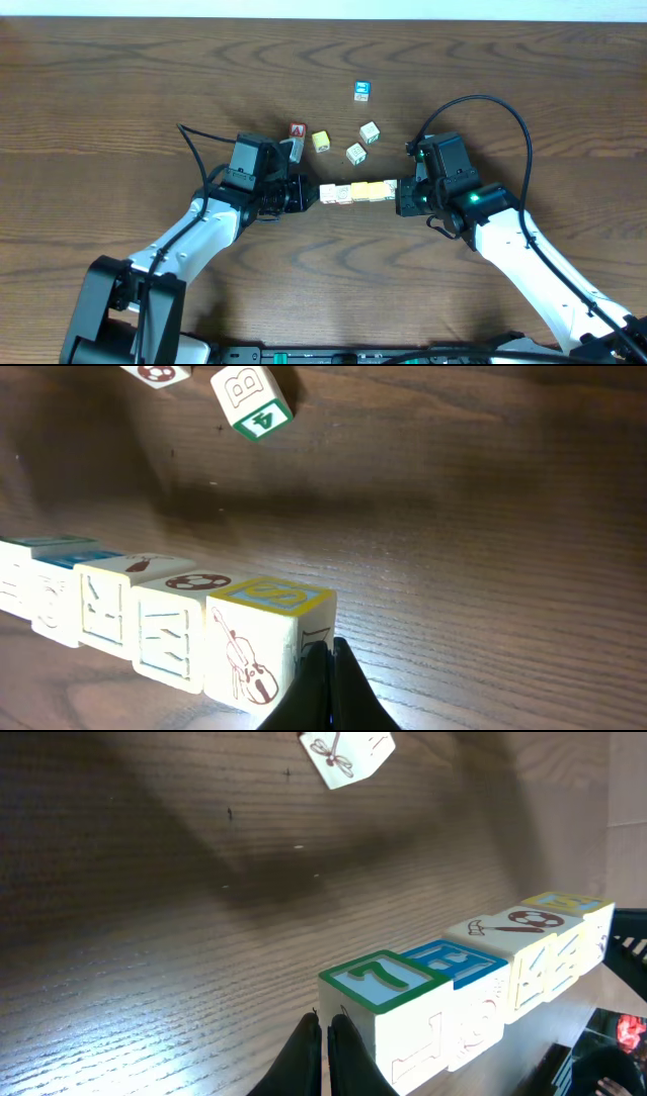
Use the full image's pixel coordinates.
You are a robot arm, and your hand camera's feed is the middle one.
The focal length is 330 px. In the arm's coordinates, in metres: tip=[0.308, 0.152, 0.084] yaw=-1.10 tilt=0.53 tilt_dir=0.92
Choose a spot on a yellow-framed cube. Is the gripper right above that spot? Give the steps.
Yellow-framed cube: pixel (257, 639)
Where the gripper would land: (362, 615)
Offset right in the picture ~ -0.012 m
Offset up in the picture ~ 0.011 m, after correcting for the viewing angle (in raw pixels, the point is below the landing spot)
Picture right, in the arm's axes = (cos(yaw), sin(yaw)) = (cos(-1.10), sin(-1.10)) = (0.454, -0.891)
Picture up, in the arm's axes = (-sin(yaw), cos(yaw)) = (0.891, 0.454)
Move = offset right * picture right + offset up * picture up = -0.012 * (0.454, -0.891) + 0.011 * (0.891, 0.454) = (0.004, 0.016) m
Target = tip + move = (0.308, 0.152) + (0.004, 0.016) = (0.312, 0.168) m
Length of the move = sqrt(0.004**2 + 0.016**2) = 0.016 m
Lined up (within 0.02 m)? 0.016 < 0.02, so yes
